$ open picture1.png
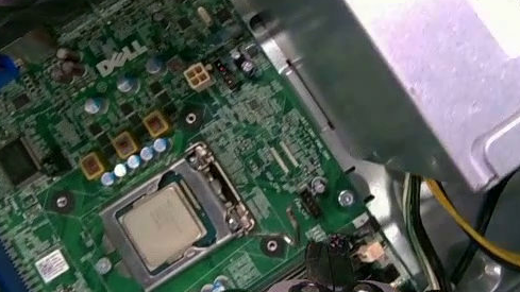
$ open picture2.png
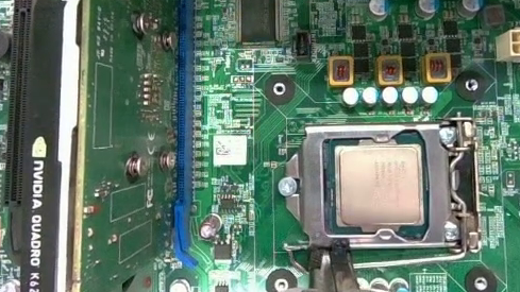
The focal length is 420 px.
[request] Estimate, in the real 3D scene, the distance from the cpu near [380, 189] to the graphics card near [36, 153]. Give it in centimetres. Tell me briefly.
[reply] Best guess: 11.1cm.
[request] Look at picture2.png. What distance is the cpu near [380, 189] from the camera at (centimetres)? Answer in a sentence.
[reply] Its depth is about 15.7cm.
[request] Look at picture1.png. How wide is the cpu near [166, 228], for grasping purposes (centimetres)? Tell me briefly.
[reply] Maybe 3.3cm.
